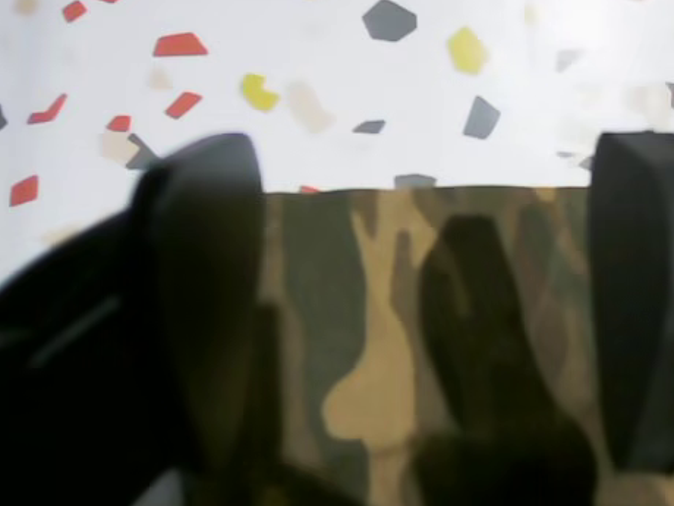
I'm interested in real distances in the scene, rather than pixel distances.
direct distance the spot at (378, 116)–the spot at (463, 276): 5.4 cm
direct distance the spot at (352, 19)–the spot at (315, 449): 11.5 cm
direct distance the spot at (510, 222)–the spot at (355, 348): 4.5 cm
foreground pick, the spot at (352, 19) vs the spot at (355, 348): the spot at (355, 348)
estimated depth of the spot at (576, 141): 19.1 cm
